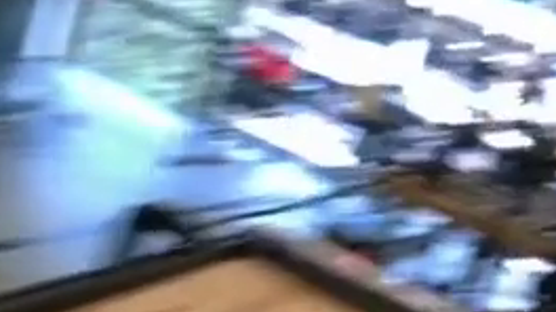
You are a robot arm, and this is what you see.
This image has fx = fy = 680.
front-most of the point at (213, 258), the point at (249, 47): the point at (213, 258)
the point at (205, 81) observed depth: 15.5 ft
camera depth of the point at (521, 60): 13.5 ft
front-most of the point at (43, 273), the point at (382, 89): the point at (43, 273)
camera-to-point at (361, 87) distance: 14.5 ft
